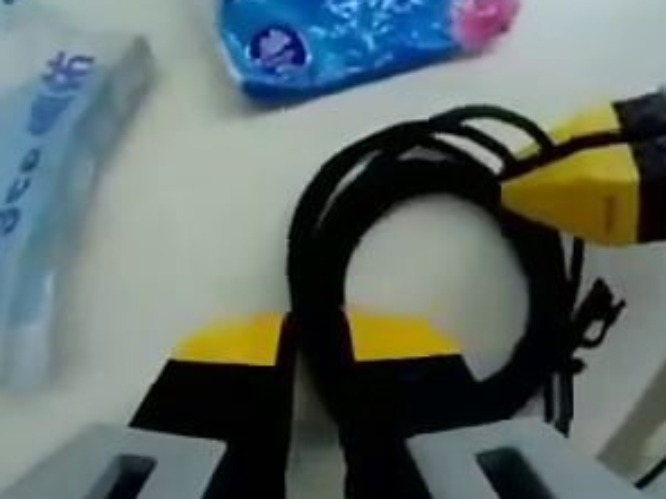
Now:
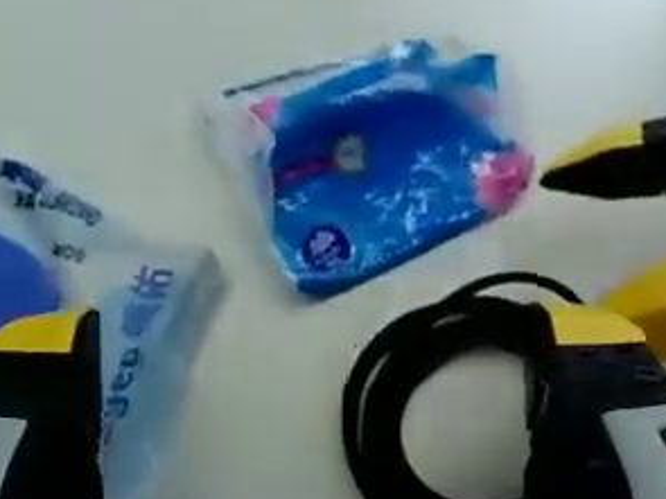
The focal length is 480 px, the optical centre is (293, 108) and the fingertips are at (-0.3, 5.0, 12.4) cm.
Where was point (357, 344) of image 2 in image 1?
[308, 167]
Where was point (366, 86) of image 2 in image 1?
out of view
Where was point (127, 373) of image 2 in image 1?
[24, 179]
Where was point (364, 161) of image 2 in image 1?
out of view
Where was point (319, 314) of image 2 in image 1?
[265, 125]
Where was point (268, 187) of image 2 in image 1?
out of view
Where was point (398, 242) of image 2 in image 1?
[361, 58]
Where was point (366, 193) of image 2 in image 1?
out of view
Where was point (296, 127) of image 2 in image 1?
out of view
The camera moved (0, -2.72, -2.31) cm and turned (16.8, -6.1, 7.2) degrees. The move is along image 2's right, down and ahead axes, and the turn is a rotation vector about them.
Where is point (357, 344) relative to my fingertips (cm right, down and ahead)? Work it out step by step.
Match in image 1: (308, 167)
Lens distortion: too large to triangulate
Depth ~ 16.0 cm
Right of the camera ~ 2.4 cm
Down from the camera ~ 8.7 cm
Offset = (right, down, depth) - fingertips = (2.4, 8.7, 16.0) - (-0.3, 5.0, 12.4) = (2.7, 3.7, 3.6) cm
Between the fingers? no
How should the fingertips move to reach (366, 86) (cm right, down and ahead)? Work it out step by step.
Match in image 1: out of view, so can't triangulate
Depth ~ 20.7 cm
Right of the camera = (x - centre x) * depth / focal length = (366 - 293) * 20.7 / 480 = 3.1 cm
Down from the camera = (y - centre y) * depth / focal length = (86 - 108) * 20.7 / 480 = -0.9 cm
Offset = (right, down, depth) - fingertips = (3.1, -0.9, 20.7) - (-0.3, 5.0, 12.4) = (3.4, -5.9, 8.3) cm
Between the fingers? no
